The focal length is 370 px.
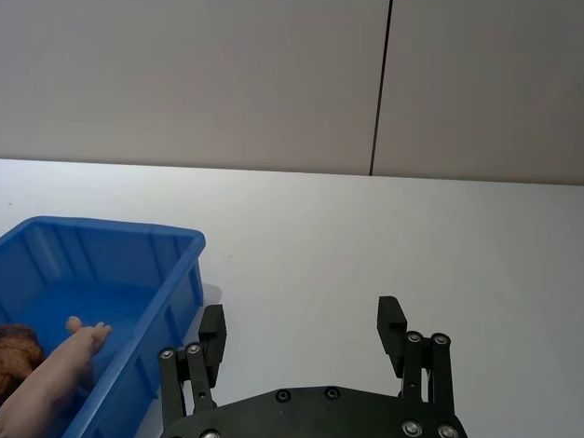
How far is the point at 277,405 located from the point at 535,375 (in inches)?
11.38

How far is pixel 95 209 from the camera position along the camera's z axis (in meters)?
0.499

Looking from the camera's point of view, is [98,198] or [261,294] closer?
[261,294]

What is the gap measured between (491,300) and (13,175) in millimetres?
691

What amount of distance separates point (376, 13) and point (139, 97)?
0.362 metres

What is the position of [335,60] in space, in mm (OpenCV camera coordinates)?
(60, -217, 498)

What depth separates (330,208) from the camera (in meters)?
0.503

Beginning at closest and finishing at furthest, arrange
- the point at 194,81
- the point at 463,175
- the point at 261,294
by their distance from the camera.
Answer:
1. the point at 261,294
2. the point at 194,81
3. the point at 463,175

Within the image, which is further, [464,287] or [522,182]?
[522,182]

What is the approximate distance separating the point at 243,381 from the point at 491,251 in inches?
12.69

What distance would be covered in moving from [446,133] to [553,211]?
18.0 cm

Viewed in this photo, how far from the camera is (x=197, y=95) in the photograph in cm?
54.5

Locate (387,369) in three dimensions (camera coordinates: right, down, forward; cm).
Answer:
(7.9, 12.4, 30.2)

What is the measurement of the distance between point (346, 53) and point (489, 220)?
29.3 centimetres

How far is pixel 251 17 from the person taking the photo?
0.479 meters

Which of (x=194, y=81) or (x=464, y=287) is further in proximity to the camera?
(x=194, y=81)

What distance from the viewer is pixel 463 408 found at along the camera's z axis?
27.4 cm

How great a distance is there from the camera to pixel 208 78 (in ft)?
1.740

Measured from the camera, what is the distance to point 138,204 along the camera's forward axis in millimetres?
508

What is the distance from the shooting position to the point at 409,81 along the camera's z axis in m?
0.503

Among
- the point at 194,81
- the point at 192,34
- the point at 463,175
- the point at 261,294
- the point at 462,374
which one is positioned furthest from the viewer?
the point at 463,175

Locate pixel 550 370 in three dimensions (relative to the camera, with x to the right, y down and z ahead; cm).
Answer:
(21.4, 12.5, 30.2)

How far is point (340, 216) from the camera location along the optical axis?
0.487 meters
